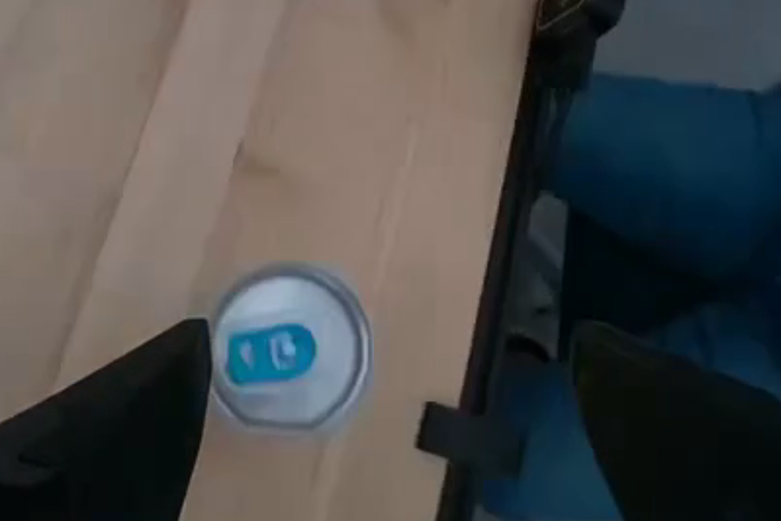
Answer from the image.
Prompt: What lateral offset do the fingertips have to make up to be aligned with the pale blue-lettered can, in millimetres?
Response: left 38 millimeters

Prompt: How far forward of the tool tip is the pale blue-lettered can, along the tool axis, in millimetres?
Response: about 187 millimeters

